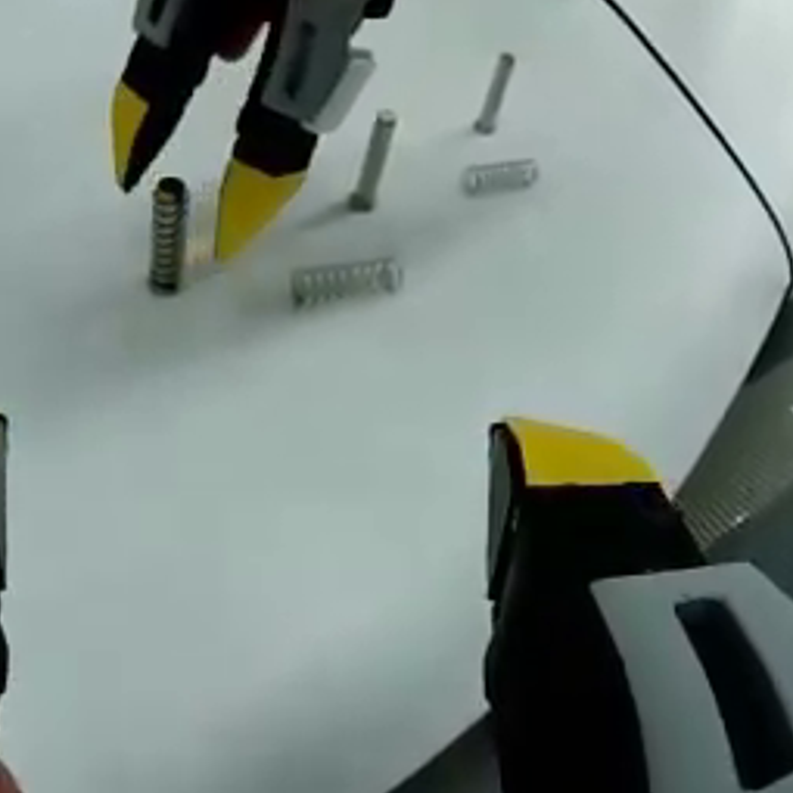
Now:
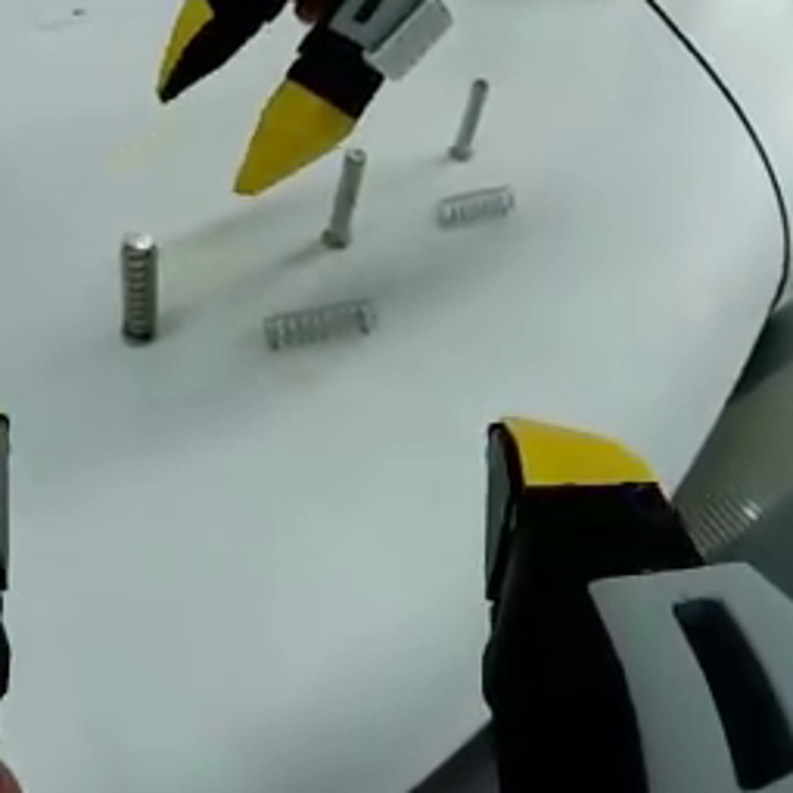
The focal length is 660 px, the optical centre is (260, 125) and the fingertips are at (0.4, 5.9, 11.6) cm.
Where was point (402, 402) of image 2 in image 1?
[419, 368]
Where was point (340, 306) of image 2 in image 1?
[366, 264]
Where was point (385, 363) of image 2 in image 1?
[407, 325]
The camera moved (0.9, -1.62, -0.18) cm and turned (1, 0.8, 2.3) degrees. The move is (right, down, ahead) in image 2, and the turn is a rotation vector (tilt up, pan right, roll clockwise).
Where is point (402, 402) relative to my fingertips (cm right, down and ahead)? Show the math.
Same point in image 1: (419, 368)
Lens distortion: too large to triangulate
Estimated depth ≈ 27.1 cm
Right of the camera ≈ 6.4 cm
Down from the camera ≈ 12.4 cm
From the fingertips = (right, down, depth) − fingertips = (6.4, 12.4, 27.1) − (0.4, 5.9, 11.6) = (6.0, 6.5, 15.5) cm
If I closed now, would that point be between the fingertips? no
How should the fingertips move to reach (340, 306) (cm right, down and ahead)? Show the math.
Same point in image 1: (366, 264)
Lens distortion: too large to triangulate
Estimated depth ≈ 31.5 cm
Right of the camera ≈ 4.0 cm
Down from the camera ≈ 8.9 cm
From the fingertips = (right, down, depth) − fingertips = (4.0, 8.9, 31.5) − (0.4, 5.9, 11.6) = (3.6, 3.0, 19.9) cm
If I closed now, would that point be between the fingertips? no
